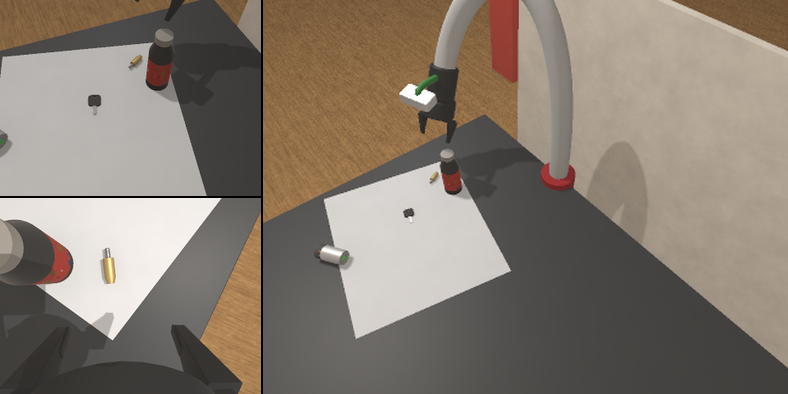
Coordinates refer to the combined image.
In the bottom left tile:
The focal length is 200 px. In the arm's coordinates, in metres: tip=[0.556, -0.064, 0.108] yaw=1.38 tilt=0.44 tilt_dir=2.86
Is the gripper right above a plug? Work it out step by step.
Plug: pixel (109, 267)
Where the gripper would land: (117, 307)
Gap right in the image ≈ -0.009 m
Gap up in the image ≈ 0.045 m
Image right, in the arm's axes = (cos(yaw), sin(yaw)) = (cos(1.38), sin(1.38)) = (0.190, 0.982)
Image up, in the arm's axes = (-sin(yaw), cos(yaw)) = (-0.982, 0.190)
Move = gap right × image right + gap up × image up = -0.009 × (0.190, 0.982) + 0.045 × (-0.982, 0.190) = (-0.046, 0.000) m
Target = tip + move = (0.556, -0.064) + (-0.046, 0.000) = (0.510, -0.064) m
Length of the move = √((-0.046)² + 0.000²) = 0.046 m
Lined up (within 0.02 m)? 0.046 ≥ 0.02, so no
